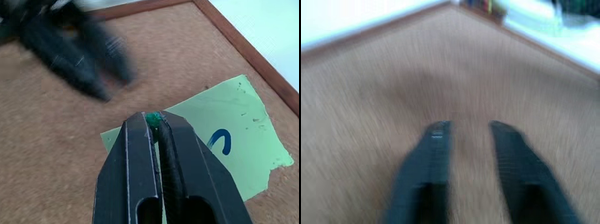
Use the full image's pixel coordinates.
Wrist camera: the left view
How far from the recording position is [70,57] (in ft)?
0.523

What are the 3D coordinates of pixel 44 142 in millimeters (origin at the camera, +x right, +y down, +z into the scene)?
(-76, 22, 186)

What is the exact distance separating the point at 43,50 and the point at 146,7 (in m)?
0.168

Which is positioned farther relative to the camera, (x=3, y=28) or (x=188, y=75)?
(x=188, y=75)

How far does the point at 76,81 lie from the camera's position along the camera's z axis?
0.161 m

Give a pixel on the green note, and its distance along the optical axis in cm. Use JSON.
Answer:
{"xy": [226, 142], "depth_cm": 20.8}

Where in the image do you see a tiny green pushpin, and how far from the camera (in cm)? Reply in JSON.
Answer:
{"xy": [152, 117], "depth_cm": 9.4}

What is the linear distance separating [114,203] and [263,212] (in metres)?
0.153

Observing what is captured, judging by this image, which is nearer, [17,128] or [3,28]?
[3,28]

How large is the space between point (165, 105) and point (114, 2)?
163 millimetres

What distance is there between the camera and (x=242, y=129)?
0.217 metres

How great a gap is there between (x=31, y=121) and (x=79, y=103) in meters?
0.039

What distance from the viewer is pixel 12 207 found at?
15.7 cm

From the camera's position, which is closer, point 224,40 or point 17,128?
point 17,128

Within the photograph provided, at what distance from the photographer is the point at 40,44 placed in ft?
0.515

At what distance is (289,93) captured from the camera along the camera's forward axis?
0.246 m

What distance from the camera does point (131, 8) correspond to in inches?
11.37

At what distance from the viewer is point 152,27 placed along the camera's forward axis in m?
0.277

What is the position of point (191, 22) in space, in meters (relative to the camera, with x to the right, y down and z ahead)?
(0.045, -0.098, 0.291)
